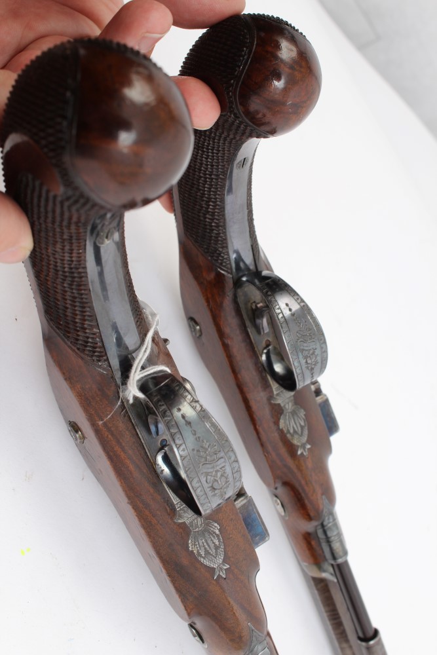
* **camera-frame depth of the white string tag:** 35 cm
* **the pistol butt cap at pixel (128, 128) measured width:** 4 cm
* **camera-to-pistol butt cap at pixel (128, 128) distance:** 28 cm
